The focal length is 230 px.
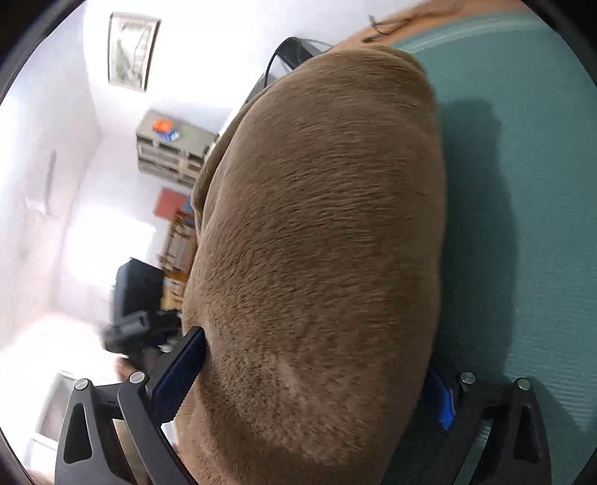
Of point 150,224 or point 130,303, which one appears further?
point 150,224

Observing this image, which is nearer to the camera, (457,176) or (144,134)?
(457,176)

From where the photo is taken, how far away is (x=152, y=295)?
21.5 centimetres

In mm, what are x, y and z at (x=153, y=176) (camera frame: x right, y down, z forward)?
(-2804, -1642, 3494)

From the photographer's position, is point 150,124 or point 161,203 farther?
point 161,203

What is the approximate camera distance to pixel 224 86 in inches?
69.04

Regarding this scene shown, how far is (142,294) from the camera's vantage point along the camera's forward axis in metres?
0.207

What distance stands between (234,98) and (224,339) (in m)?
2.685

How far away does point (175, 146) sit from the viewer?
2460 millimetres

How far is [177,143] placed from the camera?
2457 mm

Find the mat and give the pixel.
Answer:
[522,224]

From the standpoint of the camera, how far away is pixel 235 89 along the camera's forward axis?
181.0 centimetres

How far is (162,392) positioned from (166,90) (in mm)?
3080

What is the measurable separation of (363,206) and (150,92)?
128.85 inches

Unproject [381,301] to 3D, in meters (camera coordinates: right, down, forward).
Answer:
(0.026, 0.013, 0.071)

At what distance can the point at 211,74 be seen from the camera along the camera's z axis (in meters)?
1.582

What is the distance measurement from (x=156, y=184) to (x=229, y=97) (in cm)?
256.3

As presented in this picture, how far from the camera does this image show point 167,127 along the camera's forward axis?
2.275 meters
